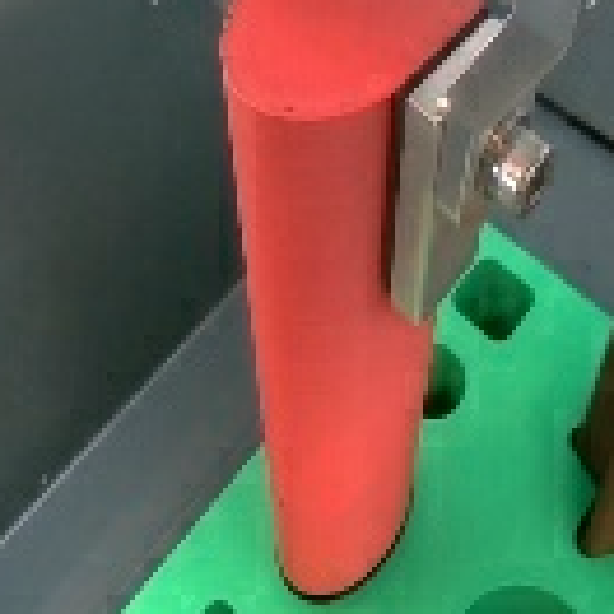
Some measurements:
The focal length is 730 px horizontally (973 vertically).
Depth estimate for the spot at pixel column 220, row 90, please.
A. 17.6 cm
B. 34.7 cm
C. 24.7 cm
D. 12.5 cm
B
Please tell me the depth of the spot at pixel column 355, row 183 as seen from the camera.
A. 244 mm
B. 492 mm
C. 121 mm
C
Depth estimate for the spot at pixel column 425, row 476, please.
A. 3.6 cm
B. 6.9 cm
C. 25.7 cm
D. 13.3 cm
C
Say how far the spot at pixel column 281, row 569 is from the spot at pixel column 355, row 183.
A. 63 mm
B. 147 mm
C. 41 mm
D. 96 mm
B
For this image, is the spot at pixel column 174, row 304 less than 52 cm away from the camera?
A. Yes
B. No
A
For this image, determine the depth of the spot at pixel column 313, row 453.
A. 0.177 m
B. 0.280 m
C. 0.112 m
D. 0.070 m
A
